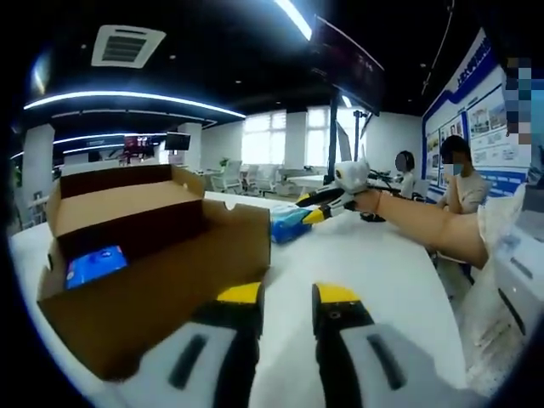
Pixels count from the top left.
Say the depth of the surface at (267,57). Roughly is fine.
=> roughly 212 cm
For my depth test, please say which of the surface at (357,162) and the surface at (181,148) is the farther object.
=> the surface at (181,148)
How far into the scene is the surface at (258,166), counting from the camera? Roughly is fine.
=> roughly 445 cm
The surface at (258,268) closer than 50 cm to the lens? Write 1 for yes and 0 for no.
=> 1
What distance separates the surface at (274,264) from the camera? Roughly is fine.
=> roughly 28 cm
